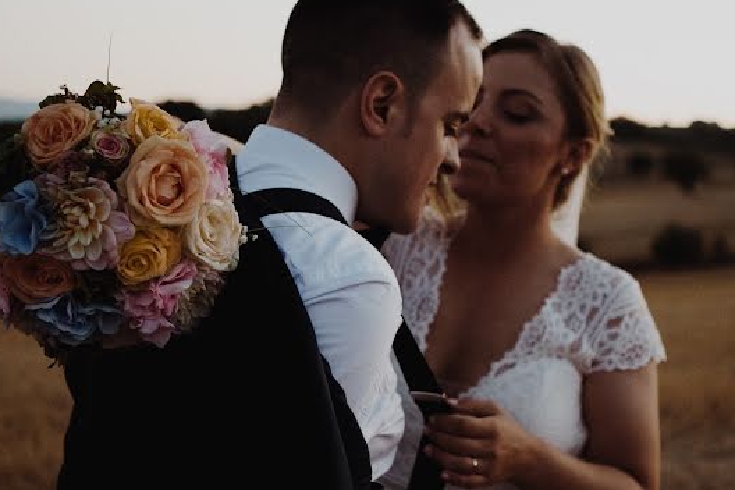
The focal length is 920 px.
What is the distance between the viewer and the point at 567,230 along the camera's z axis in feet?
12.8

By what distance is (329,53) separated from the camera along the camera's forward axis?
7.30 ft

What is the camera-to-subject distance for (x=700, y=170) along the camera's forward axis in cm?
4918

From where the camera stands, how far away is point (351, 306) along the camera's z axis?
1.83 metres

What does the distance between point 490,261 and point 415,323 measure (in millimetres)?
383

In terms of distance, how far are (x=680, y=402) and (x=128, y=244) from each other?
443 inches

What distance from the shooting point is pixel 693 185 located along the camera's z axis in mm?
48419

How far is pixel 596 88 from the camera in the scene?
3.45m

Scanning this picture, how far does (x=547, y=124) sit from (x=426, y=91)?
124 centimetres

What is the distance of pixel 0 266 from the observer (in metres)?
1.72

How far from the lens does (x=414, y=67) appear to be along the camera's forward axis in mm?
2238

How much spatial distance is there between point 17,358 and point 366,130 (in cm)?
1551

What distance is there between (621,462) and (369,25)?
169 cm

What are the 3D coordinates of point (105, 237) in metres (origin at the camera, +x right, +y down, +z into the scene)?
(-0.46, -0.01, 1.66)

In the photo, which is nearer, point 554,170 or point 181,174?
point 181,174

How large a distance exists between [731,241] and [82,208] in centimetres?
4576

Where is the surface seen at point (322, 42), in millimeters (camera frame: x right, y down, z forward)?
(-106, -484, 2236)

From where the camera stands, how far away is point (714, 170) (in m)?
49.9

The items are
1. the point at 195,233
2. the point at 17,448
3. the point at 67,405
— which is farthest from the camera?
the point at 67,405

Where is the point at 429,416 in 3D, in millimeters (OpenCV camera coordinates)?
(177, 491, 2621)

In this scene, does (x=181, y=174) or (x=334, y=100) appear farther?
(x=334, y=100)

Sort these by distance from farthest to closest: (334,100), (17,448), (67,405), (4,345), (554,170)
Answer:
1. (4,345)
2. (67,405)
3. (17,448)
4. (554,170)
5. (334,100)
